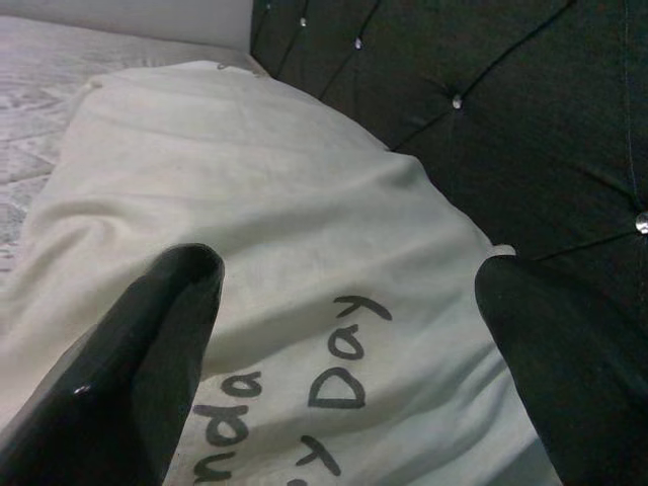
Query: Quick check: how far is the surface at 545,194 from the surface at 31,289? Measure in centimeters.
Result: 42.1 cm
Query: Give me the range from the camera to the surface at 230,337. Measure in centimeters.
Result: 15.9 cm
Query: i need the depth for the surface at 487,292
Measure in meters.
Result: 0.100 m
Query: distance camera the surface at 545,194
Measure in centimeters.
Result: 40.8 cm
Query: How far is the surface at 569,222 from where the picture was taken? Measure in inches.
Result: 15.3 in
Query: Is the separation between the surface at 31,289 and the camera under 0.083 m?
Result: No
